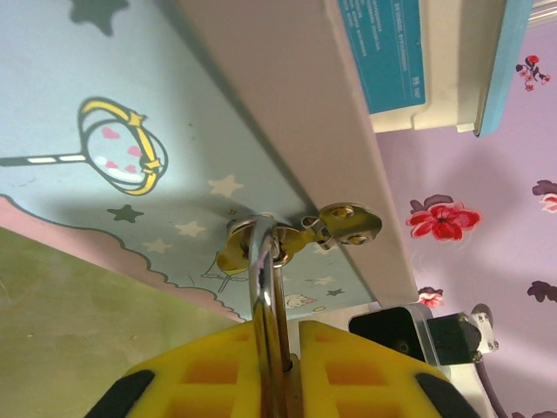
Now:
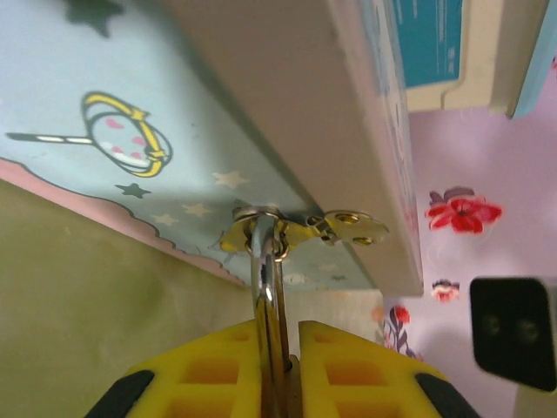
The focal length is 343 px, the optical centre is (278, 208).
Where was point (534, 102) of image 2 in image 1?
[498, 122]
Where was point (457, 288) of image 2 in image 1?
[440, 295]
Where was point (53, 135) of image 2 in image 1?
moved
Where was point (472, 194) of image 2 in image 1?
[450, 201]
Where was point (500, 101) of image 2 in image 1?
[466, 121]
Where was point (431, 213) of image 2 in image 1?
[412, 221]
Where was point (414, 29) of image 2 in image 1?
[378, 60]
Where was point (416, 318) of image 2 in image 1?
hidden
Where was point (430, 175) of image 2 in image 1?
[409, 184]
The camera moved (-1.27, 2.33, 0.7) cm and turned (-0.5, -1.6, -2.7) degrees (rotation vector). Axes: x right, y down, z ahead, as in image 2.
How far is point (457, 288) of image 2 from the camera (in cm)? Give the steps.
In image 1: (440, 295)
Lens distortion: small
With the camera's turn undone = (440, 295) rotated by (0.5, 1.6, 2.7) degrees = (447, 301)
Parallax in y = 301 - 288 = 13 px
Pixels from centre = 301 - 208 = 93 px
Depth = (focal length · move down - pixels from centre · move ahead) / parallax = (343 · 2.33 - 93 · 0.7) / 13 = (799.19 - 65.1) / 13 = 734.09 / 13 = 56.5 cm
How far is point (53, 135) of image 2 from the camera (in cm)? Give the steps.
In image 1: it moved, so can't triangulate
Estimated depth ≈ 5.4 cm
